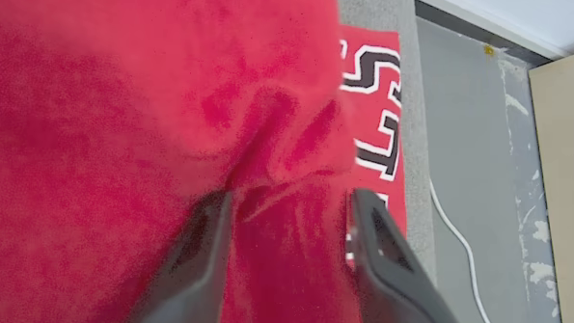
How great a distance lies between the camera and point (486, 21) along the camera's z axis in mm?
820

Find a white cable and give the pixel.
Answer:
(474, 281)

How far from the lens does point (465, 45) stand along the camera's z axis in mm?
906

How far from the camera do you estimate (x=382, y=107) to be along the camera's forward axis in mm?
199

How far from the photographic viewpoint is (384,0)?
25.1 centimetres
